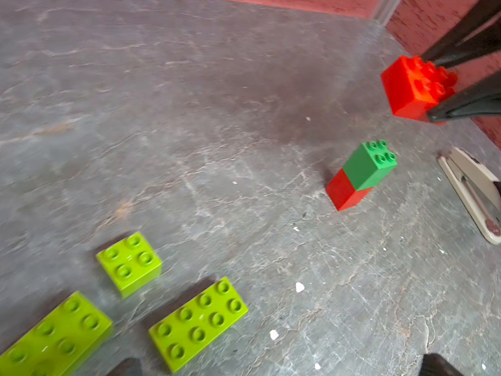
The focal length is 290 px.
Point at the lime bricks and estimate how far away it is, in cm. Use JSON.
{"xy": [198, 323], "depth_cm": 20.2}
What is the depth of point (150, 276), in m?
0.216
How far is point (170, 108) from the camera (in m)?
0.324
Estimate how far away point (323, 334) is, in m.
0.253
